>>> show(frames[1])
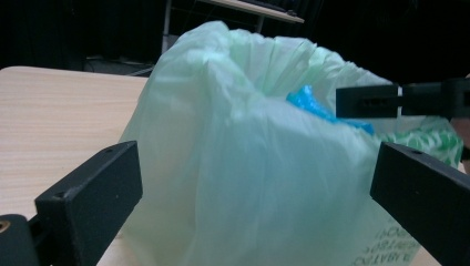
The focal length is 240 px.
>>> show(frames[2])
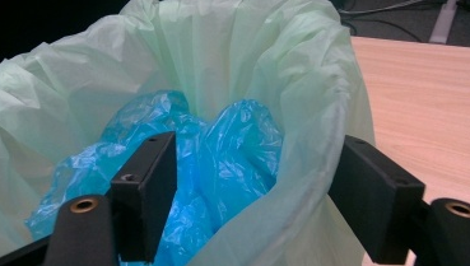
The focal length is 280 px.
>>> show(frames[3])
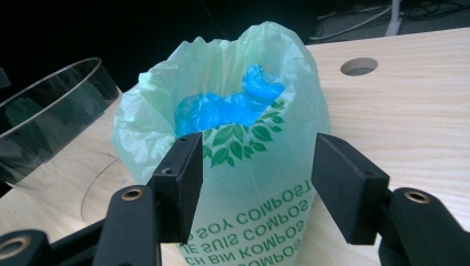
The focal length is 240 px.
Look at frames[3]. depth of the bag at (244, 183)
138 mm
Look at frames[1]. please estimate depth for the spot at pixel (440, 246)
69 mm
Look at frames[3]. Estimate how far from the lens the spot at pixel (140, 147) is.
165 mm
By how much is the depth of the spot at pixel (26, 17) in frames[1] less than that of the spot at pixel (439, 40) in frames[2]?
306 mm
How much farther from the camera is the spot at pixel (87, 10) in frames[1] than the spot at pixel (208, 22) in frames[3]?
284 mm
